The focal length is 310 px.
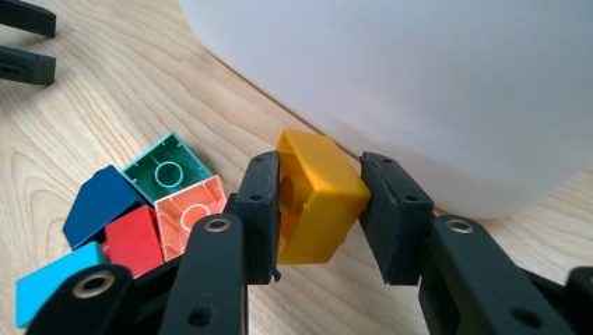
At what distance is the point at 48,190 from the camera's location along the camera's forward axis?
182 mm

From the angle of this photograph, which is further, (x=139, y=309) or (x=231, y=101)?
(x=231, y=101)

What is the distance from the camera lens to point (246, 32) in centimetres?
15.2

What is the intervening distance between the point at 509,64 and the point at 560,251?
102 mm

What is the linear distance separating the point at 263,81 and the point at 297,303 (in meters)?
0.120

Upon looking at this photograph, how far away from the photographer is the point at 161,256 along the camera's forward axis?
0.360 feet

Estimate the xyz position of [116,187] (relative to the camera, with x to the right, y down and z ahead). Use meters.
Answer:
(-0.080, 0.009, 0.136)

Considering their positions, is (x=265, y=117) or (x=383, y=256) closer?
(x=383, y=256)

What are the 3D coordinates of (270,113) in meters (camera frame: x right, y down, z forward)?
(-0.016, -0.034, 0.193)

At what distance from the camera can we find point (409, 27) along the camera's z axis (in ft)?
0.262

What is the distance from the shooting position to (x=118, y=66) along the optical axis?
244mm

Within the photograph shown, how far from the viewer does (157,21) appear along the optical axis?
27.5 cm

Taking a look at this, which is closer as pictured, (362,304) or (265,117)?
(362,304)

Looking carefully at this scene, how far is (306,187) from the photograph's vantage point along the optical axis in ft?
0.300

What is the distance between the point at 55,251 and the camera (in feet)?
0.519

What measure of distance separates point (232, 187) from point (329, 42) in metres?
0.092

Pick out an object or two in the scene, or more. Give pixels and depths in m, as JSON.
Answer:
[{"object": "yellow block", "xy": [315, 200], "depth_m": 0.089}, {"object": "bin wall", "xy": [420, 84], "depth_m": 0.091}]
